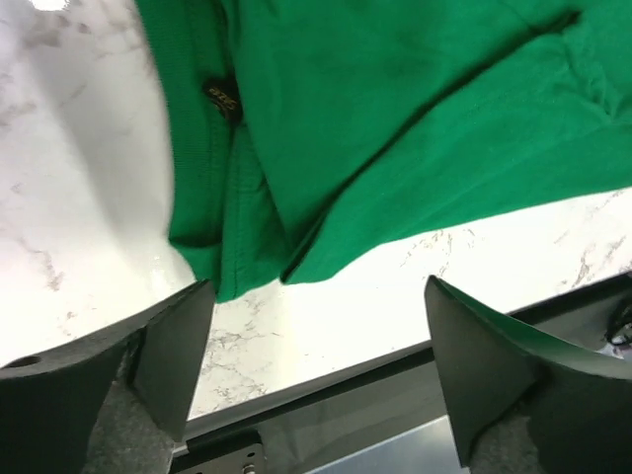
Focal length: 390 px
1. Measure the gap from the fingertips to the small dark label.
3.2 in
2. What advance is still needed to bring the fingertips level with the green cloth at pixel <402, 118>?
2.8 in
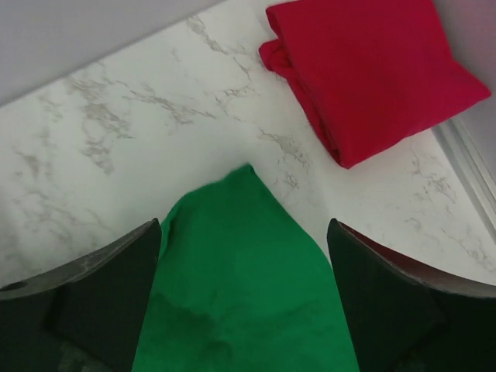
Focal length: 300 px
3. Measure the gap from the fingertips to the cloth at pixel <370, 70>.
10.5 in
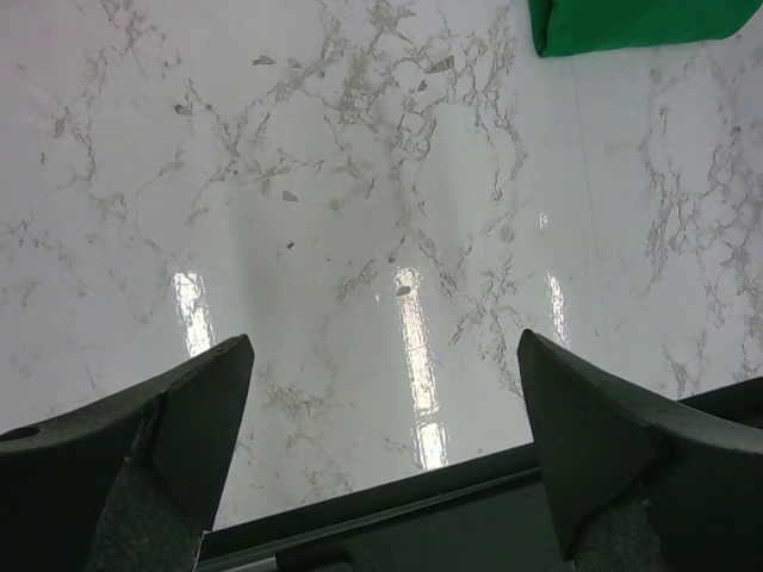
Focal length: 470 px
4. Measure the gap from the fingertips to the green cloth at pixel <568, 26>.
12.6 in
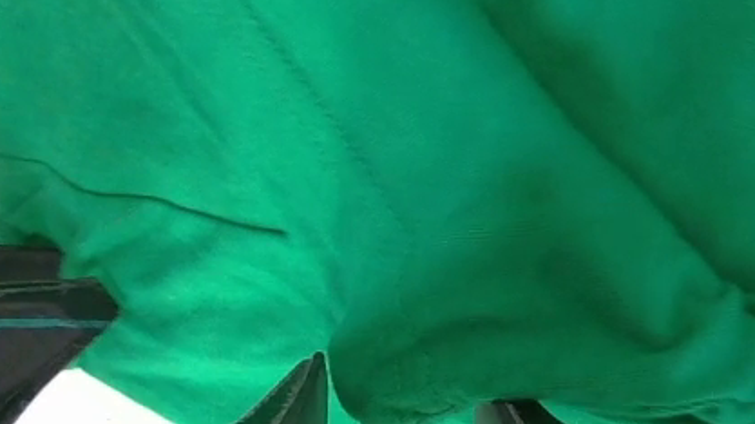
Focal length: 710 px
5. Measure the gap from the fingertips to the green cloth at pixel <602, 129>.
2.6 in
